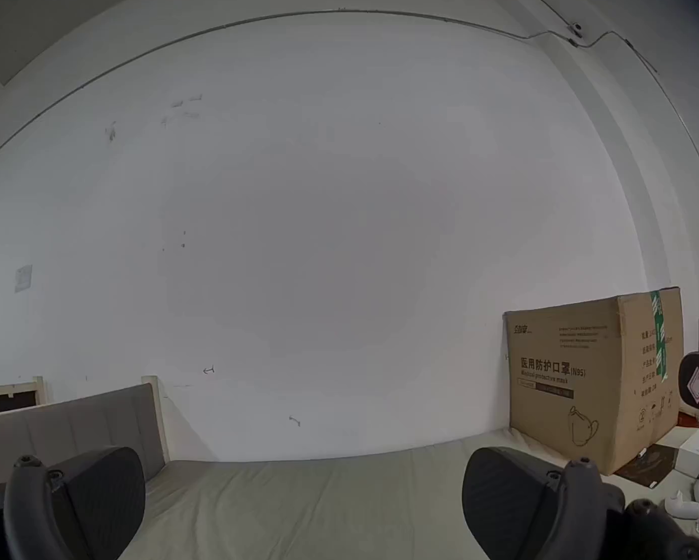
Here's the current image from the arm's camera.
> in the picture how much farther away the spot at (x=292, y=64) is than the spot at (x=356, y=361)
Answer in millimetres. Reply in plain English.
The depth gap between the spot at (x=356, y=361) and the farther spot at (x=292, y=64) is 277mm.
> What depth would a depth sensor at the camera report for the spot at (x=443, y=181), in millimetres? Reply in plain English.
Seen from the camera, the spot at (x=443, y=181) lies at a depth of 1240mm.
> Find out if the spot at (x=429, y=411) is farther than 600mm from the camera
Yes
